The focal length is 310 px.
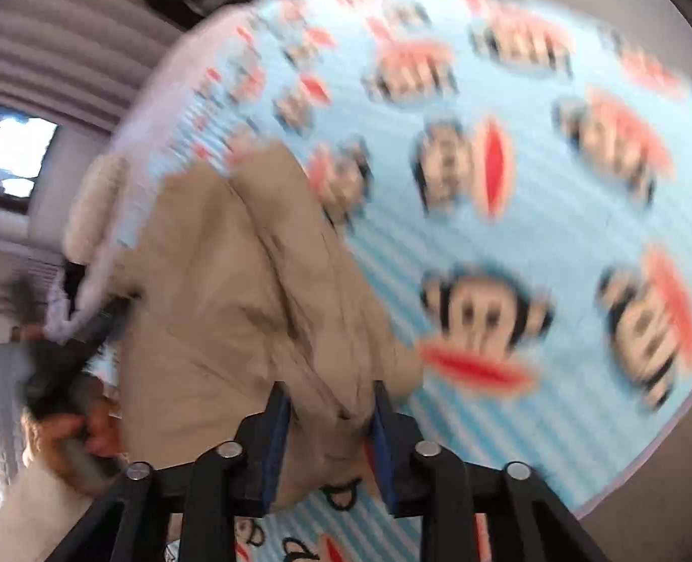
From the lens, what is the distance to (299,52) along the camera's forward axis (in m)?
0.34

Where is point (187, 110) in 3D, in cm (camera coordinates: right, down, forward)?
(-34.1, -39.3, 55.1)

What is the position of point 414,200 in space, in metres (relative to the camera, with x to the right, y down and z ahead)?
(0.048, -0.058, 0.212)

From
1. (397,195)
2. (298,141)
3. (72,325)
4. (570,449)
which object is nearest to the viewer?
(570,449)

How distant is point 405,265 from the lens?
206mm

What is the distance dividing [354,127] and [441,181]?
106 millimetres

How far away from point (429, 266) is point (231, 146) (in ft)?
1.06

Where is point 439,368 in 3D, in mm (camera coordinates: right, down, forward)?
(58, 52, 177)

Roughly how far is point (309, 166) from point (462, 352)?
20.6cm

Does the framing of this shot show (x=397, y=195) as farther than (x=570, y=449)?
Yes

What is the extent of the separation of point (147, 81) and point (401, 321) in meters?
1.97

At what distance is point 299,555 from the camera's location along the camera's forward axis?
0.593 ft

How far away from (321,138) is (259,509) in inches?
11.45

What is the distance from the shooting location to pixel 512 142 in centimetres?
17.7

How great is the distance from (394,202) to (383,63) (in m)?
0.17

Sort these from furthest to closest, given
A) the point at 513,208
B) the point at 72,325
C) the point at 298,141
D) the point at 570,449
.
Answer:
the point at 72,325
the point at 298,141
the point at 513,208
the point at 570,449

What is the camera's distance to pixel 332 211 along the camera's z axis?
0.816ft

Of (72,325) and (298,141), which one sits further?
(72,325)

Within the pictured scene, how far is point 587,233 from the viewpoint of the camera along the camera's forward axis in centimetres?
14.2

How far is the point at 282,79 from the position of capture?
34.6 centimetres

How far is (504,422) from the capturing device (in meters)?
0.15

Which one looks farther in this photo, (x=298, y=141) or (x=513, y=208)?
(x=298, y=141)

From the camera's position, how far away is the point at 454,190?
0.20 m
